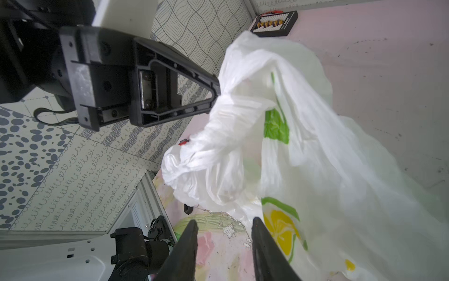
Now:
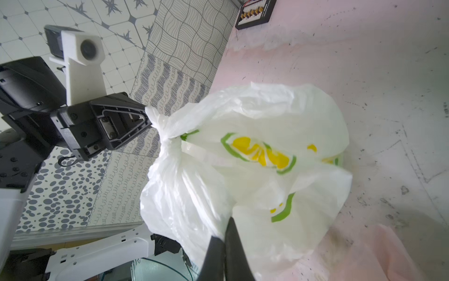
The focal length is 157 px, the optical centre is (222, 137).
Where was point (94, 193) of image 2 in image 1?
[34, 186]
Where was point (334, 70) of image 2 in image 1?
[361, 94]
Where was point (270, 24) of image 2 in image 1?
[289, 38]
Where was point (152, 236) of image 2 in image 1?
[113, 258]
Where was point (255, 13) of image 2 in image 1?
[274, 25]
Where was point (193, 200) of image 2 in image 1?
moved
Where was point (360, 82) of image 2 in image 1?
[392, 110]
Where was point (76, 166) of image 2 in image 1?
[14, 144]
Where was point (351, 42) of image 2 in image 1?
[382, 70]
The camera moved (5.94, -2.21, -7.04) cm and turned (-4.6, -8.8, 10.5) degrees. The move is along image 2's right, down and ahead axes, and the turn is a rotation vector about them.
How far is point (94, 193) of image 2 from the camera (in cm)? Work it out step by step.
Match in image 1: (34, 186)
Lens distortion: small
Without the rotation = (34, 186) rotated by (4.6, 8.8, -10.5) degrees = (96, 192)
Disparity in x = 96 − 94 = 2 px, too small to triangulate
Depth by eye ≈ 59.8 cm
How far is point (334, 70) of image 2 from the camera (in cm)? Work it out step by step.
Match in image 1: (361, 94)
Lens distortion: small
Without the rotation = (361, 94) rotated by (4.6, 8.8, -10.5) degrees = (403, 39)
Disparity in x = 403 − 334 = 69 px
Pixels from centre = 403 − 222 = 181 px
Depth = (focal length × move right − pixels from centre × move ahead) / disparity = (157 × 5.94 − 181 × (-7.04)) / 69 = (932.58 − (-1274.24)) / 69 = 2206.82 / 69 = 32.0 cm
